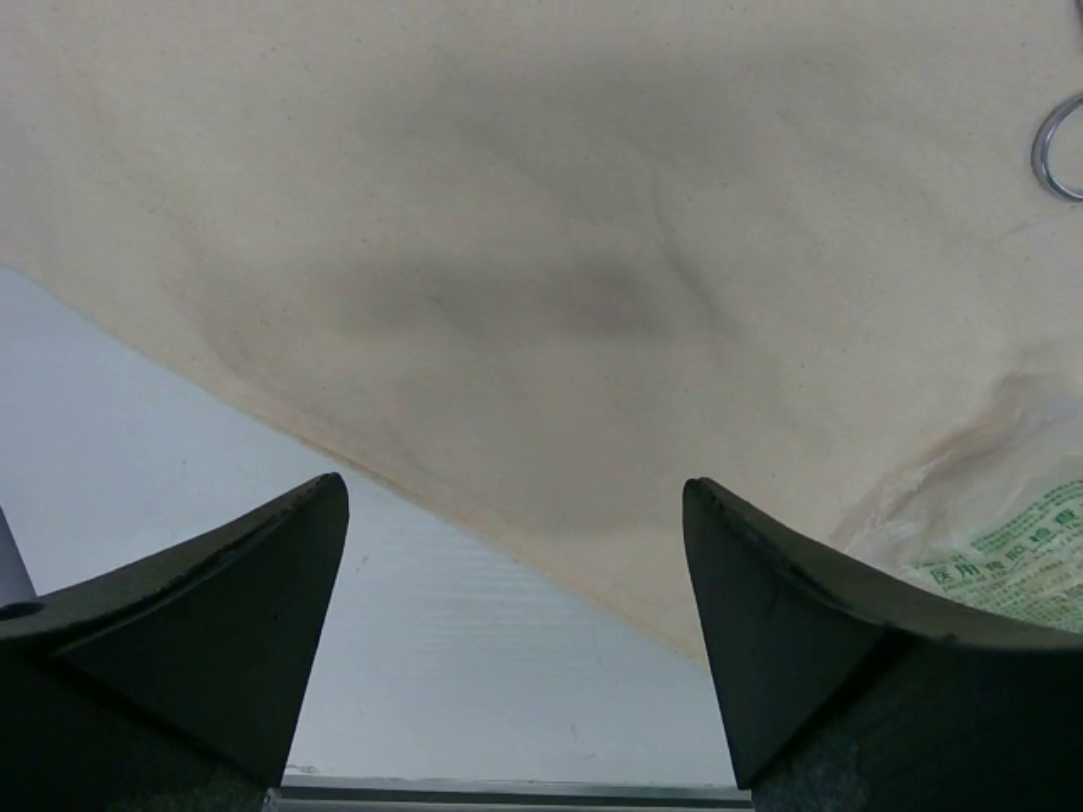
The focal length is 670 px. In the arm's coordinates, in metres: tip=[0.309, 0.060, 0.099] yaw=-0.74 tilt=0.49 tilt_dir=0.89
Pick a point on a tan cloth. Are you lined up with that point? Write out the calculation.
Tan cloth: pixel (550, 261)
Where the gripper would land: (535, 369)
Gap right in the picture ≈ 0.004 m
Gap up in the picture ≈ 0.037 m
Picture right, in the arm's axes = (cos(yaw), sin(yaw)) = (cos(-0.74), sin(-0.74)) = (0.738, -0.674)
Picture up, in the arm's axes = (-sin(yaw), cos(yaw)) = (0.674, 0.738)
Move = gap right × picture right + gap up × picture up = 0.004 × (0.738, -0.674) + 0.037 × (0.674, 0.738) = (0.028, 0.025) m
Target = tip + move = (0.309, 0.060) + (0.028, 0.025) = (0.337, 0.085) m
Distance to move = √(0.028² + 0.025²) = 0.038 m
Lined up (within 0.02 m)? 0.038 ≥ 0.02, so no
